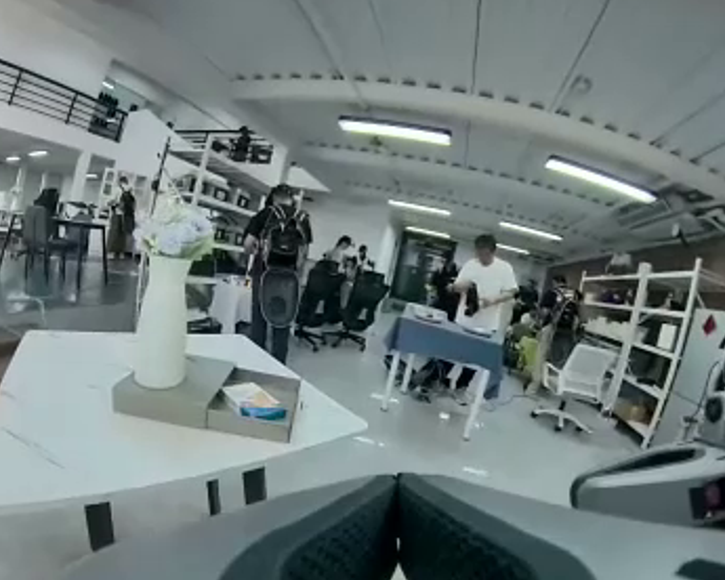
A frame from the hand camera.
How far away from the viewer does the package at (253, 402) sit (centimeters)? 61 centimetres or so.
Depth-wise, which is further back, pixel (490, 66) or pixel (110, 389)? Pixel (490, 66) is farther.
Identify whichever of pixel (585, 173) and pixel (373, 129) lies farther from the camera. Pixel (373, 129), by depth.
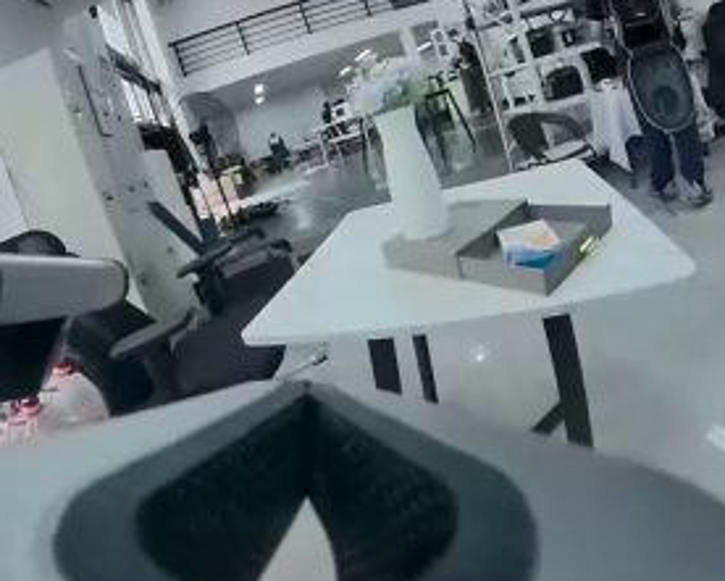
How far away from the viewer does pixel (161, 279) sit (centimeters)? 204 centimetres or so.
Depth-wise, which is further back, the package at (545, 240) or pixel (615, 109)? Pixel (615, 109) is farther.
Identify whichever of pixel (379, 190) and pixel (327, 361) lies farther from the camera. Pixel (379, 190), by depth.
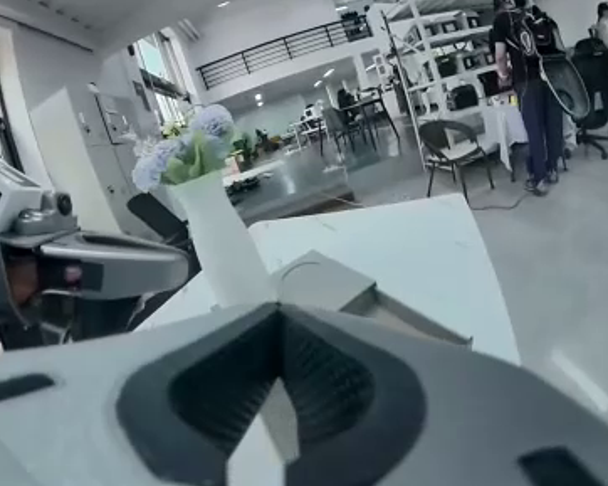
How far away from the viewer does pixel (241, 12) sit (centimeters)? 313 centimetres or so.
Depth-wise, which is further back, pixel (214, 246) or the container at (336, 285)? The container at (336, 285) is farther.
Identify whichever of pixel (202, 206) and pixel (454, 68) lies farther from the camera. Pixel (454, 68), by depth.
